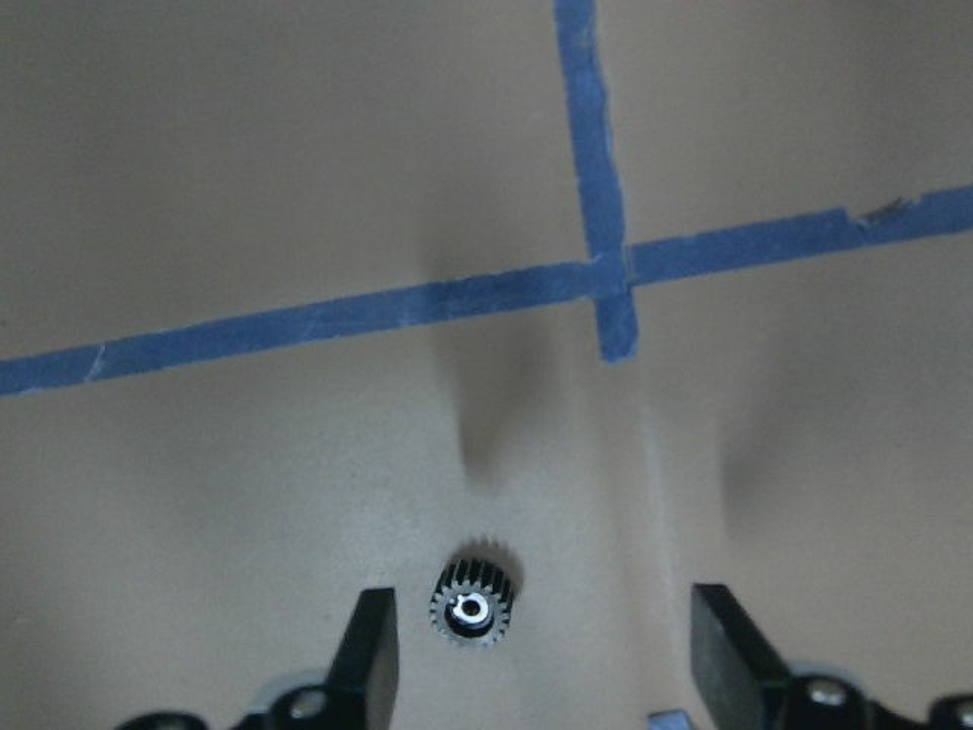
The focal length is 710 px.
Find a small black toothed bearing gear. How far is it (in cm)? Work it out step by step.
Pixel: (472, 604)
Edge pixels: (465, 643), (478, 561)
Apparent size = √((478 − 465)² + (643 − 561)²) = 83 px
Actual size ≈ 2.2 cm
Distance = focal length × actual size ÷ apparent size = 710 × 2.2 ÷ 83 = 18.8 cm
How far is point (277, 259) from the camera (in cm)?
18.0
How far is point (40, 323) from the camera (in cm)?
19.2
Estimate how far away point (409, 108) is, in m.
0.168
